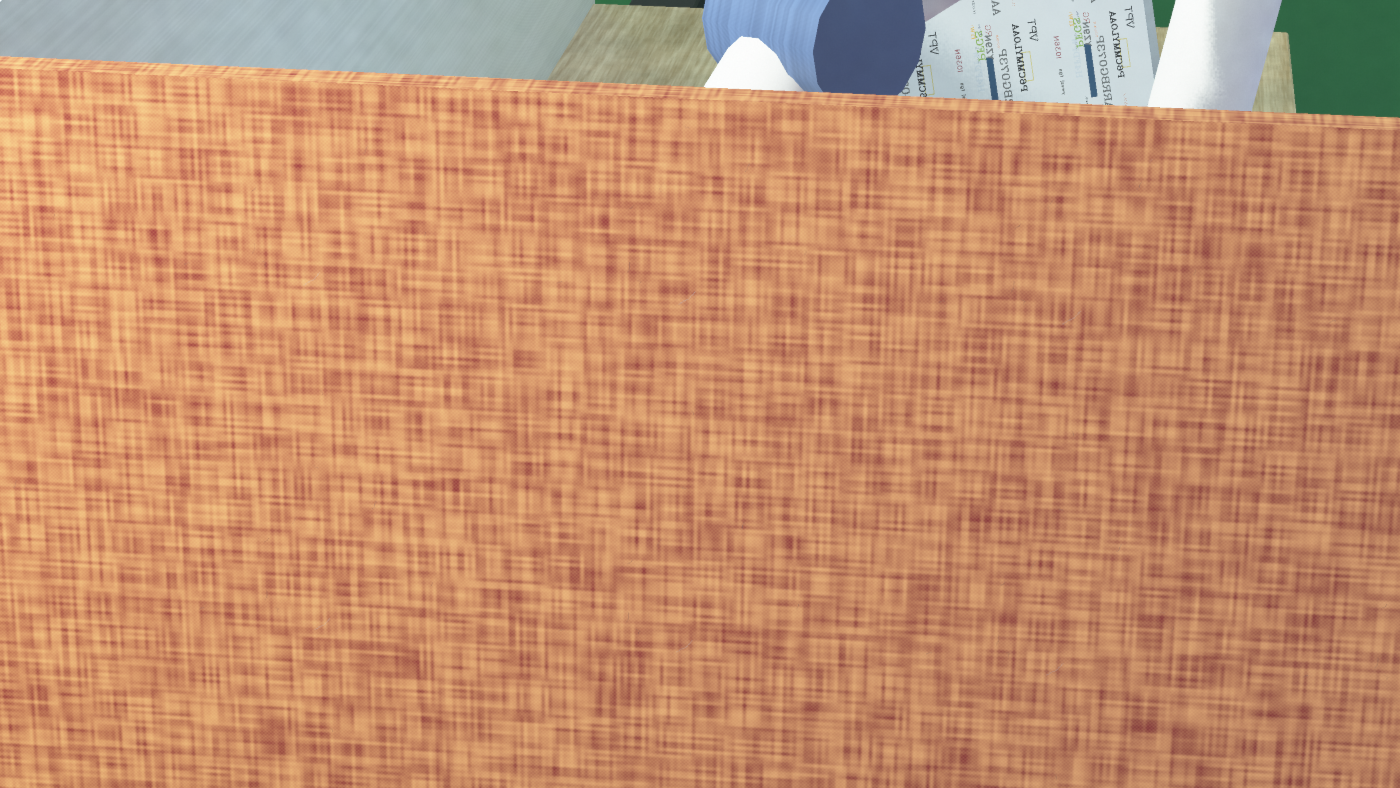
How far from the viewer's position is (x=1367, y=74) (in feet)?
16.850

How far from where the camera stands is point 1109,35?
2996mm

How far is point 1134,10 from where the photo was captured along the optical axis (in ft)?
9.865

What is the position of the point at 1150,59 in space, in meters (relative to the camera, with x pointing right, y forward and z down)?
(0.378, 3.014, -0.281)

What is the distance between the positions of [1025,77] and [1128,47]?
4.12 inches

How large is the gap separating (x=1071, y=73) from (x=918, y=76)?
0.479 ft

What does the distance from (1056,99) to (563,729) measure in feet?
4.405

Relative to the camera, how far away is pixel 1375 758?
169.6 centimetres

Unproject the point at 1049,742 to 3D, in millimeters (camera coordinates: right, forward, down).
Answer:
(167, 1715, 166)

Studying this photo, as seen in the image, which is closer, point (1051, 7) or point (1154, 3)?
point (1051, 7)

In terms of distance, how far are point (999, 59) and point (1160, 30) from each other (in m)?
0.651

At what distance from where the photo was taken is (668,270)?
165.5cm

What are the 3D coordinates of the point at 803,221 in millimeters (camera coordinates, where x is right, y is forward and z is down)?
(47, 1638, -79)

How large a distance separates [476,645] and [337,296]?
0.611 feet

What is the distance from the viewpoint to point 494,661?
1737mm

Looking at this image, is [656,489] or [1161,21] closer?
[656,489]

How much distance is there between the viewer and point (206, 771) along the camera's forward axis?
70.01 inches

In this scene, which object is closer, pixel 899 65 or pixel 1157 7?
pixel 899 65

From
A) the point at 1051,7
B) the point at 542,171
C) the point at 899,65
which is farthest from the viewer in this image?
the point at 1051,7

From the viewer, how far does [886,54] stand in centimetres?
189.1

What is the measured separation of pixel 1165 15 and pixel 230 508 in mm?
3692

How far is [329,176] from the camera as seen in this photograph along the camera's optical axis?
1659mm

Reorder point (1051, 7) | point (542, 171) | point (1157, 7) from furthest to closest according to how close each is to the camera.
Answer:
point (1157, 7), point (1051, 7), point (542, 171)
